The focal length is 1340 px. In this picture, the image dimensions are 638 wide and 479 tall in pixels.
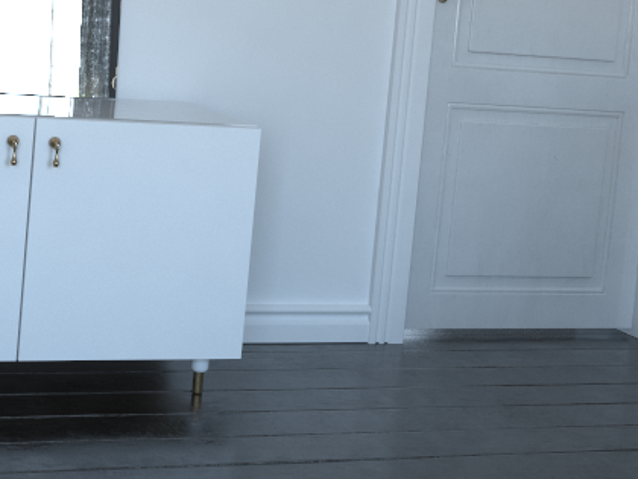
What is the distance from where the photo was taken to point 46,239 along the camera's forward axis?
130 inches

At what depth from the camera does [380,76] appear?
4.22 metres

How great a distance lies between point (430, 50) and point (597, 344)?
118 centimetres

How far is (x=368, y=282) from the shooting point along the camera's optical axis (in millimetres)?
4354

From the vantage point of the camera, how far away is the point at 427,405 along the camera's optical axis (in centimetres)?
381

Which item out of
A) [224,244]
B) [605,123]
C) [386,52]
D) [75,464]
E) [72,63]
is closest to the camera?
[75,464]

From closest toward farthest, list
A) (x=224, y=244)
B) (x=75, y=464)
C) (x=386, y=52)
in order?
1. (x=75, y=464)
2. (x=224, y=244)
3. (x=386, y=52)

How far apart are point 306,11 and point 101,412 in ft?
4.61

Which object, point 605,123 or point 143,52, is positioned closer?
point 143,52

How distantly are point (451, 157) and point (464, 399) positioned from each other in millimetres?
898

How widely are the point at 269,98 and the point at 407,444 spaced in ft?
3.85

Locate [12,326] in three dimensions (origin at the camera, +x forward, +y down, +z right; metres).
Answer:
(3.32, 0.22, -0.76)

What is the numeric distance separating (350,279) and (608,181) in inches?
40.2

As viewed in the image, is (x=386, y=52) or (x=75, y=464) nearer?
(x=75, y=464)

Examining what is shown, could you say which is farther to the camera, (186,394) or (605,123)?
(605,123)

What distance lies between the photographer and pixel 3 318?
3.31m

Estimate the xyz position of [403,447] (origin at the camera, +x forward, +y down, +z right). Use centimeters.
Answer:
(344, 50, 20)

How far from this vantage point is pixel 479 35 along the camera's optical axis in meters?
4.40

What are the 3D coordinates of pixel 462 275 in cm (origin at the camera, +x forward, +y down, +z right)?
(456, 11, 47)

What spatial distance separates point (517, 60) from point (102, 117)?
3.16 metres

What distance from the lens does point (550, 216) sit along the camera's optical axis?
4651 mm

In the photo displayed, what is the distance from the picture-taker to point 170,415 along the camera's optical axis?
136 inches

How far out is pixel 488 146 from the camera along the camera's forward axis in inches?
177
